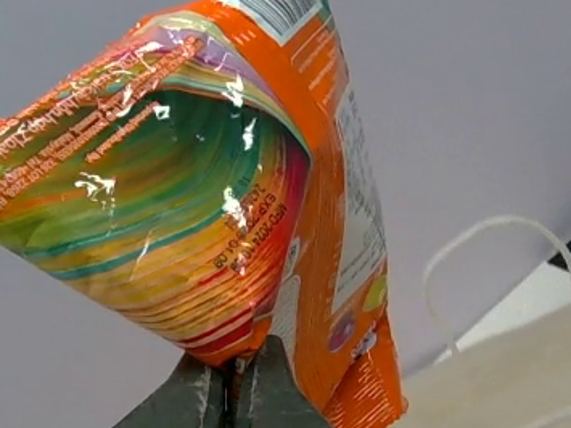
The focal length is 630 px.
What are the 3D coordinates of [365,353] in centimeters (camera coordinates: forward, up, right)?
(17.9, -4.0, 2.3)

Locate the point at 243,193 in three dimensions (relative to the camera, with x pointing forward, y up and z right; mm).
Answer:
(110, 3, -7)

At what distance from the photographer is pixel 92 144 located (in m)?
0.102

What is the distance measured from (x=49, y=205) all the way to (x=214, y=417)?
0.042m

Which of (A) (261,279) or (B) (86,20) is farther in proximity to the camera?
(B) (86,20)

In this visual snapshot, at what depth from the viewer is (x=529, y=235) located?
0.749 metres

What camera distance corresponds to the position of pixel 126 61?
108 mm

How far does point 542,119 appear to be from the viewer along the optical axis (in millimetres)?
700

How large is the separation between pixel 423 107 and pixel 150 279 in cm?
54.0

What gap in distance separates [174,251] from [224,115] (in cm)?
2.5

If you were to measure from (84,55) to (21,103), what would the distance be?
53 millimetres

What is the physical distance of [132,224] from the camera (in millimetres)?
104

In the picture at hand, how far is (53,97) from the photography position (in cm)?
10.3

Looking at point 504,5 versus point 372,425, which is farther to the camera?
point 504,5

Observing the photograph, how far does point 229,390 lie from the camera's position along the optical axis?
108mm

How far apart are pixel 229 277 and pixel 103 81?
38 mm

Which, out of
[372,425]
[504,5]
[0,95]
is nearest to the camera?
[372,425]

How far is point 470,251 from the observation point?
0.704m

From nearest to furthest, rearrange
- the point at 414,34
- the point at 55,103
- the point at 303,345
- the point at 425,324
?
1. the point at 55,103
2. the point at 303,345
3. the point at 414,34
4. the point at 425,324

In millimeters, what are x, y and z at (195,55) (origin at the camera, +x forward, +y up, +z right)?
(111, 27, -15)

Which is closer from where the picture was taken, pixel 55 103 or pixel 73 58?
pixel 55 103

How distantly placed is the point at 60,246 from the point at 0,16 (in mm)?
361

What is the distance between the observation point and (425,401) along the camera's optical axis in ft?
1.260
